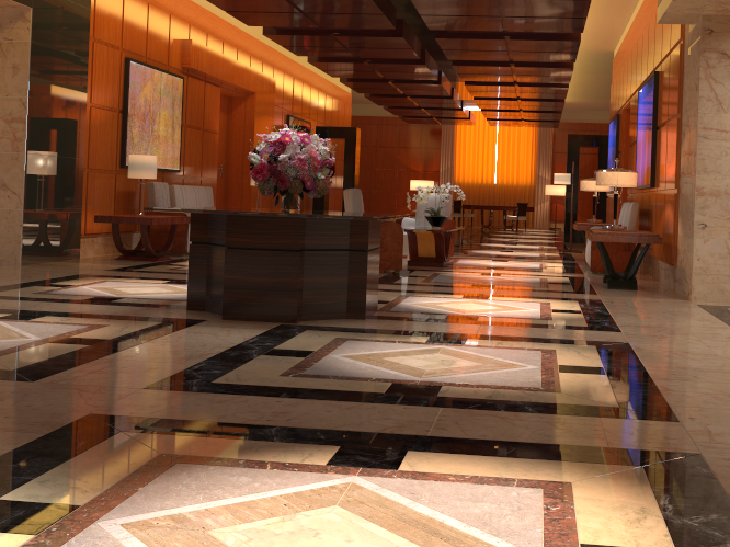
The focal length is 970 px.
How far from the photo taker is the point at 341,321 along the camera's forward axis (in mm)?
6838

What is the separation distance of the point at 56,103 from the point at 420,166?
2376 centimetres

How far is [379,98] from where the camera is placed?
23.3 meters

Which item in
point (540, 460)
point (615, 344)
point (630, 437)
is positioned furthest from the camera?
point (615, 344)

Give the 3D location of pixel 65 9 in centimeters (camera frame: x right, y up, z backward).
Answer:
(-340, 300, -1107)

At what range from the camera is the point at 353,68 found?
59.4 ft

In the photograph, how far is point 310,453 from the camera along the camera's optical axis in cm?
338

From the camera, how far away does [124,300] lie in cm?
768

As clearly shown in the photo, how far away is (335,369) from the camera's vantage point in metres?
4.96

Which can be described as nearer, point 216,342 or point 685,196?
point 216,342

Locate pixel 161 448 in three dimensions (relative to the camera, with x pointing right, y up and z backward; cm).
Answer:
(-68, -58, -339)

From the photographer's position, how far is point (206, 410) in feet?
13.1

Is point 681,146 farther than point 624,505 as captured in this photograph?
Yes

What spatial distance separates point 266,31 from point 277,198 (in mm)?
8256

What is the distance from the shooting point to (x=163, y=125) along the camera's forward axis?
556 inches

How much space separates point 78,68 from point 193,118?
400 centimetres

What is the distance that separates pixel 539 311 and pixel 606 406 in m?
3.60

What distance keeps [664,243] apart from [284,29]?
690cm

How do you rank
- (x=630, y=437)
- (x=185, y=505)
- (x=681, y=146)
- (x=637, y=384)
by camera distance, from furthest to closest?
(x=681, y=146) → (x=637, y=384) → (x=630, y=437) → (x=185, y=505)

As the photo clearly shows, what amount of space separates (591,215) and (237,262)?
27914 millimetres

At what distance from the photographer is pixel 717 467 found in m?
3.30

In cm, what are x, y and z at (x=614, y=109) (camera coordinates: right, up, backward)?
(497, 326, -1888)

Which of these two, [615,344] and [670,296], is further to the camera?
[670,296]
